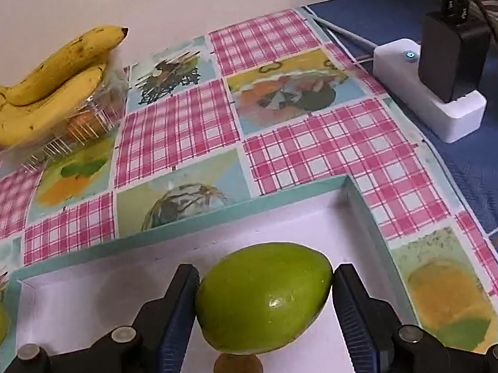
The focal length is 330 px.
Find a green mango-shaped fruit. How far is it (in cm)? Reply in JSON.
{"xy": [263, 297], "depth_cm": 10.1}
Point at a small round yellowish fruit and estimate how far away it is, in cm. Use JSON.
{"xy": [238, 372], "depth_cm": 15.6}
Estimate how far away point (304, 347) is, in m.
0.18
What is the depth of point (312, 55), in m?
0.35
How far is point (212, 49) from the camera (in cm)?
40.1
